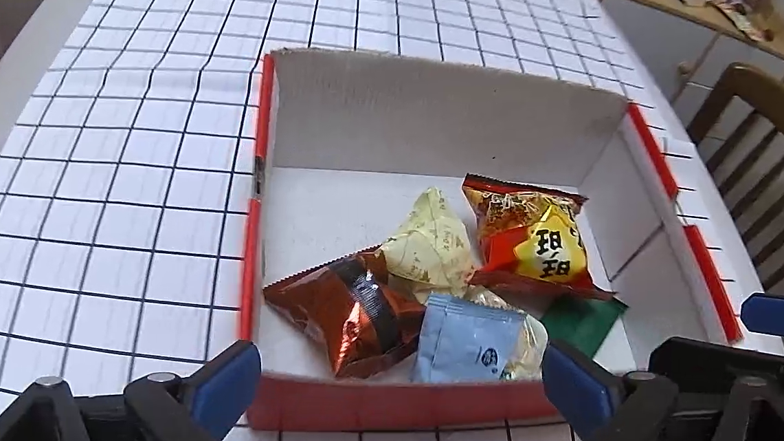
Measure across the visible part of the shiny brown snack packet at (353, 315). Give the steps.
Actual size ≈ 7.3 cm
Opposite edges: (316, 267), (392, 365)
Size in pixels = sqrt((392 - 316)^2 + (365 - 267)^2) = 124 px
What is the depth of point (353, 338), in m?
0.262
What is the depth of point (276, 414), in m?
0.239
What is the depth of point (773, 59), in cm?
86.7
